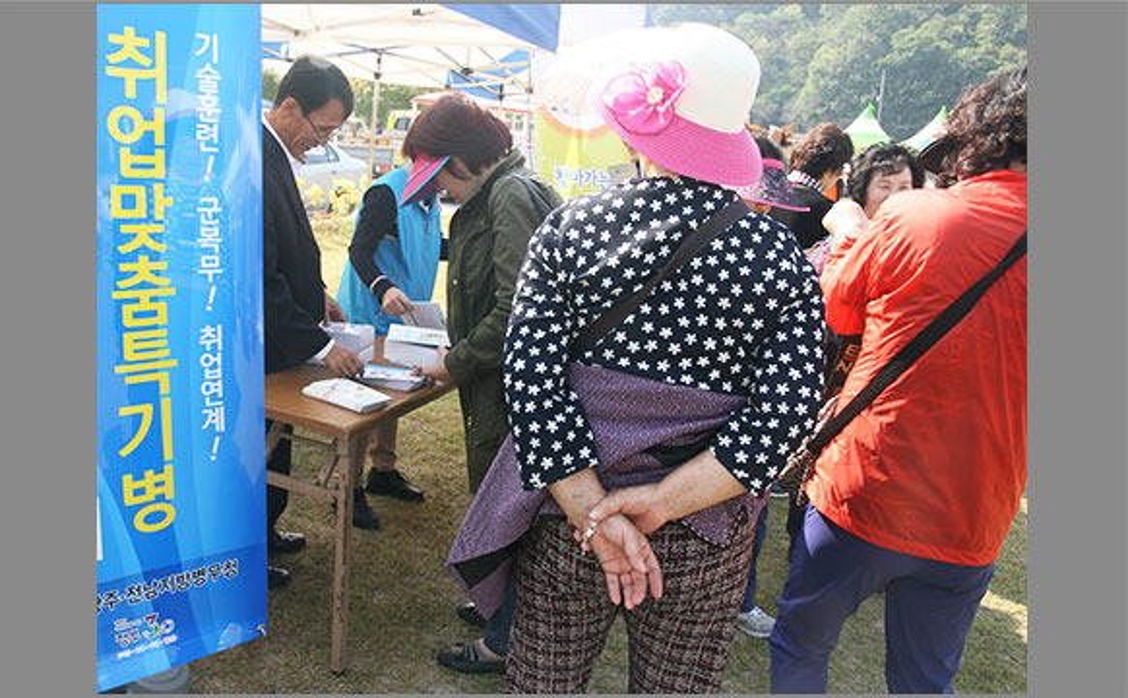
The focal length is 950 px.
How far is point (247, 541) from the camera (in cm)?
221.5
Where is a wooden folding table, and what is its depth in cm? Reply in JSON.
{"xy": [336, 454], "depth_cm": 239.0}
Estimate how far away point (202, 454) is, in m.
2.089
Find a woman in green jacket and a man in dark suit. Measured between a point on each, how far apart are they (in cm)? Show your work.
Woman in green jacket: at (477, 254), depth ~ 245.9 cm
Man in dark suit: at (297, 262), depth ~ 263.6 cm
Offset in the image plane ~ 51.4 cm
Depth offset = 263.6 - 245.9 = 17.7 cm
Distance = sqrt(offset in the image plane**2 + depth offset**2) = sqrt(51.4**2 + 17.7**2) = 54.4 cm
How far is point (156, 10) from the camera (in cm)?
185.9
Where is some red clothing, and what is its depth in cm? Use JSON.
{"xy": [950, 392], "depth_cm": 185.6}
